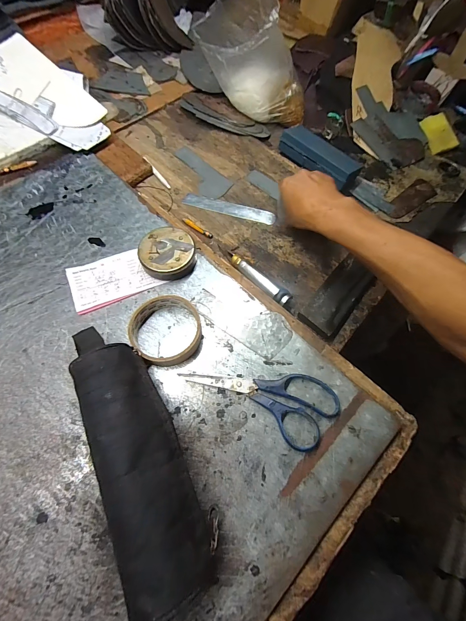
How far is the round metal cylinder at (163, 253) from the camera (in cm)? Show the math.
Edge pixels: (137, 253), (196, 253)
Actual size ≈ 8.1 cm
Apparent size = 196 - 137 = 59 px
Focal length ≈ 280 px
Distance = focal length × actual size / apparent size = 280 × 8.1 / 59 = 38.4 cm
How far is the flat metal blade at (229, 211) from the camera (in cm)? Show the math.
Edge pixels: (184, 198), (276, 220)
Actual size ≈ 16.2 cm
Apparent size = √((276 - 184)² + (220 - 198)²) = 95 px
Distance = focal length × actual size / apparent size = 280 × 16.2 / 95 = 47.7 cm
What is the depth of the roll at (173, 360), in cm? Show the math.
Edge pixels: (127, 330), (202, 330)
Actual size ≈ 9.0 cm
Apparent size = 202 - 127 = 75 px
Distance = focal length × actual size / apparent size = 280 × 9.0 / 75 = 33.6 cm
